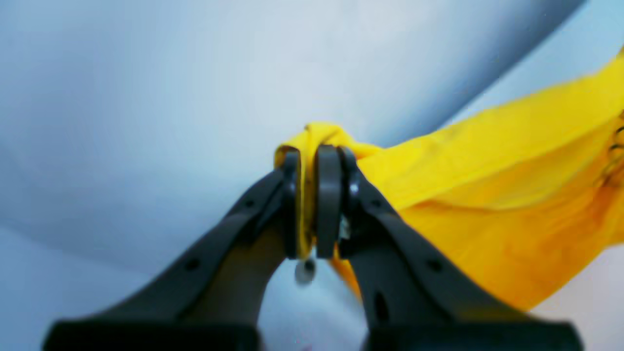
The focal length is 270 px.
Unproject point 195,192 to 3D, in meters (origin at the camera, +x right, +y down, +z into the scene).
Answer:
(-0.281, 0.033, 0.611)

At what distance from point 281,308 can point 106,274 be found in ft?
1.454

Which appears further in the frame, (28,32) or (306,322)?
(306,322)

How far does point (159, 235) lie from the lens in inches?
25.87

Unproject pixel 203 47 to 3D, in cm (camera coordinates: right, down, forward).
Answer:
(-20.1, -23.0, 46.4)

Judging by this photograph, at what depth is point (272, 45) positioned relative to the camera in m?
0.488

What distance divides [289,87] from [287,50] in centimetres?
6.7

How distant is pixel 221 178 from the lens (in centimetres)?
60.5

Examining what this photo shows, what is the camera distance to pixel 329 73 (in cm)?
53.4

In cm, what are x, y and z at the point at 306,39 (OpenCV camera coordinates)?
(-2.0, -26.0, 49.5)

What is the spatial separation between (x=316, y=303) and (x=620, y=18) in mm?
747

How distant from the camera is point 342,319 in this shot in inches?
20.28

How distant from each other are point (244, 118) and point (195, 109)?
9.3cm

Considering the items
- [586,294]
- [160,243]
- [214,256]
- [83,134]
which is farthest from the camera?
[160,243]

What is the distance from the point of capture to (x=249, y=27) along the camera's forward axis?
0.464 m

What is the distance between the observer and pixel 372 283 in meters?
0.084

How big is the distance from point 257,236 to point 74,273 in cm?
77.2

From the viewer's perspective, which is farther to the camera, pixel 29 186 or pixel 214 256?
pixel 29 186

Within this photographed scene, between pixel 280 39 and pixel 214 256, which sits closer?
pixel 214 256

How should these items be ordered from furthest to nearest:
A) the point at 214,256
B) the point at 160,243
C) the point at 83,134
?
the point at 160,243 → the point at 83,134 → the point at 214,256

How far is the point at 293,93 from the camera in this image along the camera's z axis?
54.2 centimetres

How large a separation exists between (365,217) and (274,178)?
3.7cm

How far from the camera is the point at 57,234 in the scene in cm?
57.3
